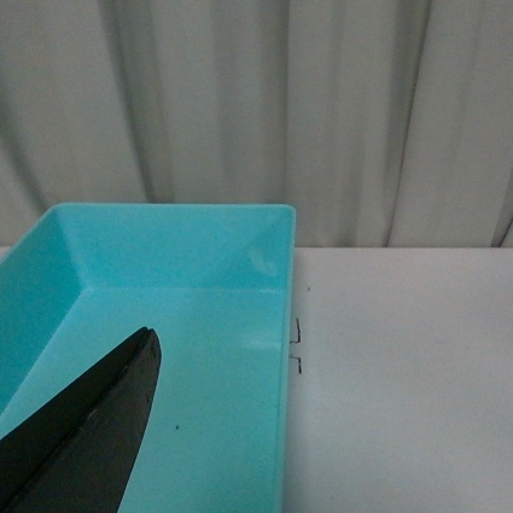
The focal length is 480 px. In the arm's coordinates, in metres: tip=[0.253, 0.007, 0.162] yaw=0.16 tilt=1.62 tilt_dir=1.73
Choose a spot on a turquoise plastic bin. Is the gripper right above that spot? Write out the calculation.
Turquoise plastic bin: at (158, 296)
Going straight down, the gripper lands: below the picture
Error right in the picture ≈ -0.154 m
Error up in the picture ≈ 0.339 m
Picture right, in the arm's axes = (cos(yaw), sin(yaw)) = (cos(0.16), sin(0.16)) = (0.987, 0.159)
Picture up, in the arm's axes = (-sin(yaw), cos(yaw)) = (-0.159, 0.987)
Move = error right · picture right + error up · picture up = -0.154 · (0.987, 0.159) + 0.339 · (-0.159, 0.987) = (-0.206, 0.310) m
Goal = tip + move = (0.253, 0.007) + (-0.206, 0.310) = (0.047, 0.317) m
Length of the move = √((-0.206)² + 0.310²) = 0.372 m
Lined up (within 0.02 m)? 0.372 ≥ 0.02, so no
